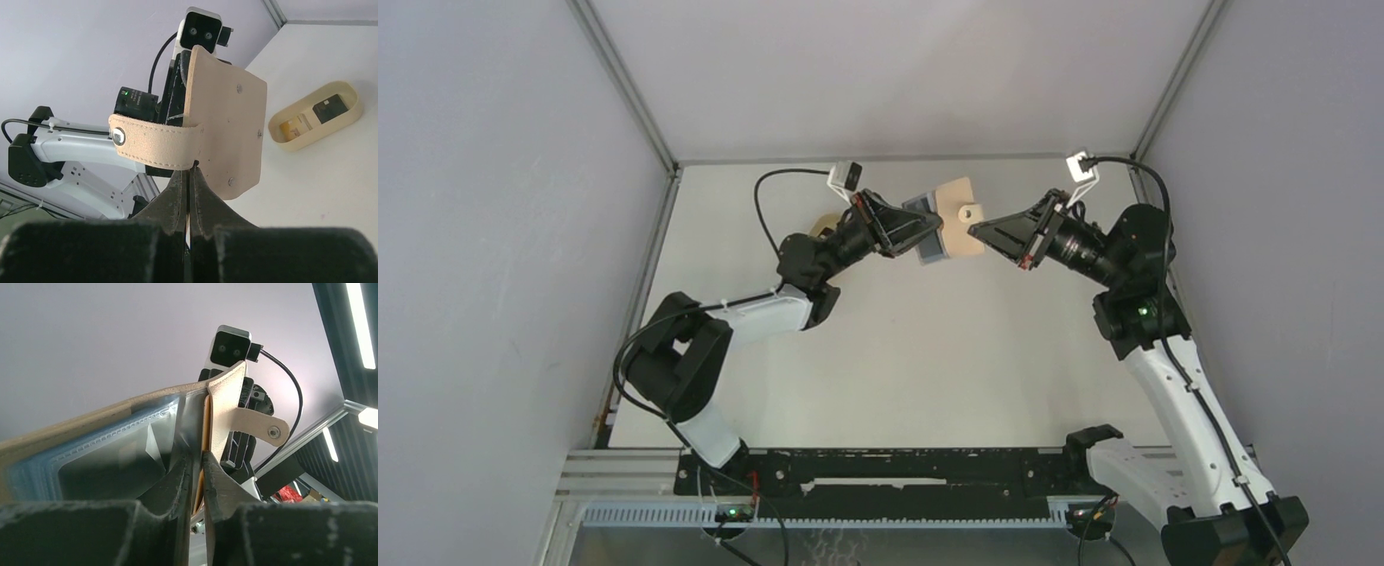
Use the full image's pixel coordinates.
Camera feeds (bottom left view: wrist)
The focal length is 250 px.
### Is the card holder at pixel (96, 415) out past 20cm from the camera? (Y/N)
N

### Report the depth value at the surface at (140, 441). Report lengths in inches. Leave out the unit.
4.5

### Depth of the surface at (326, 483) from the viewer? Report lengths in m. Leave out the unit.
4.510

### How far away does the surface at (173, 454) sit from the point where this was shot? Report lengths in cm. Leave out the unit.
13.2

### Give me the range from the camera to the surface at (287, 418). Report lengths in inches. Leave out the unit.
34.1

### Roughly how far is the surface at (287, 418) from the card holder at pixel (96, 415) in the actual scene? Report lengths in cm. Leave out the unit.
85.8

